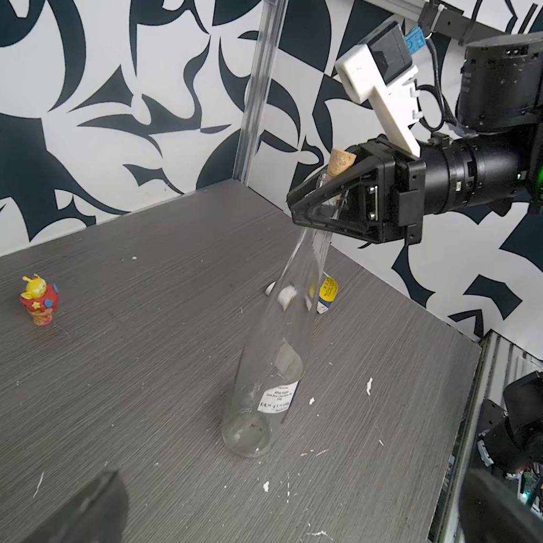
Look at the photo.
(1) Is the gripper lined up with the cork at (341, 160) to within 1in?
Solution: no
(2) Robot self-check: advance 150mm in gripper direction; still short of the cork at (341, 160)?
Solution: yes
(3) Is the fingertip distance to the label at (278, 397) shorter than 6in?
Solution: no
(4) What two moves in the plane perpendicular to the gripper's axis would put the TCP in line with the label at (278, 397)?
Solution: left by 0.3in, then down by 6.7in
